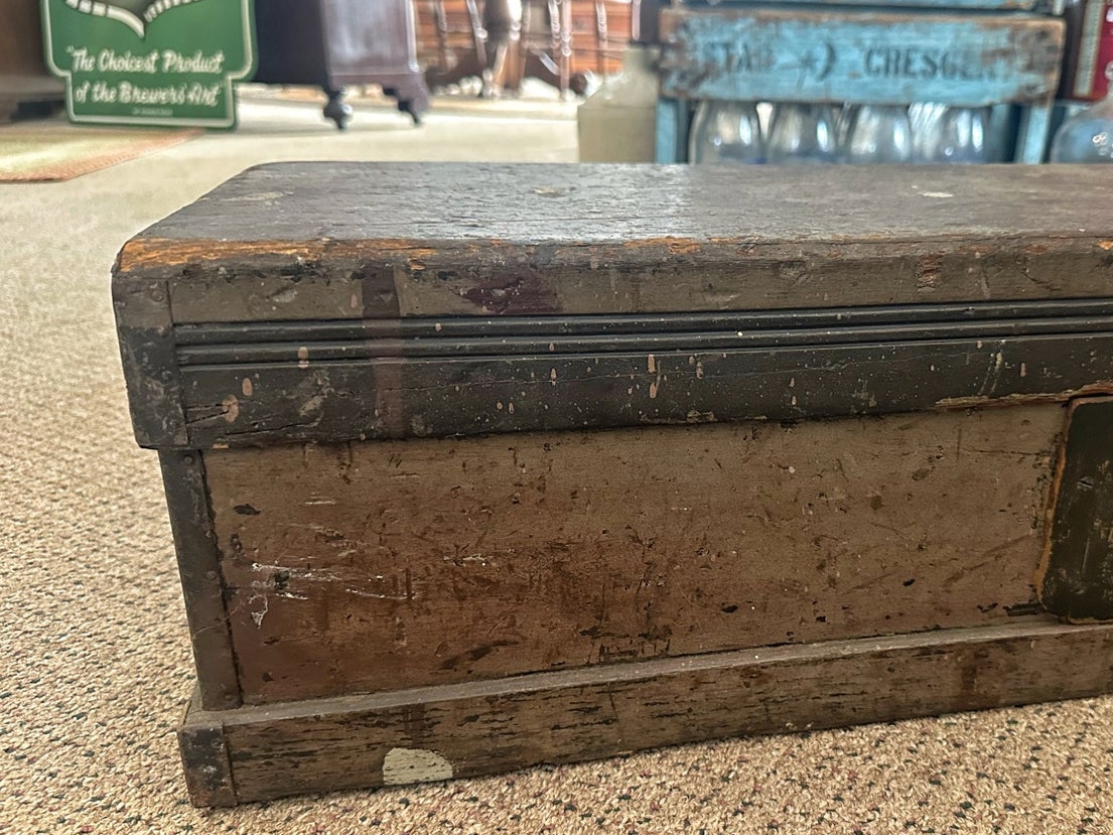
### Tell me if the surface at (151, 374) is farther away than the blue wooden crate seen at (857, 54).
No.

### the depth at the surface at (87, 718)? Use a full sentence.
The surface at (87, 718) has a depth from the camera of 93.5 cm.

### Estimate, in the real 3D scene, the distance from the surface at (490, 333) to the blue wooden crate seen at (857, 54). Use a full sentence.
The straight-line distance between the surface at (490, 333) and the blue wooden crate seen at (857, 54) is 97.6 cm.

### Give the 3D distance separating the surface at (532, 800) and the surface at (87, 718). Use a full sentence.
Measured point to point, the surface at (532, 800) and the surface at (87, 718) are 27.8 cm apart.

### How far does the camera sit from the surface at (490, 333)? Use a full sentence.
The z-distance from the camera to the surface at (490, 333) is 83.6 cm.

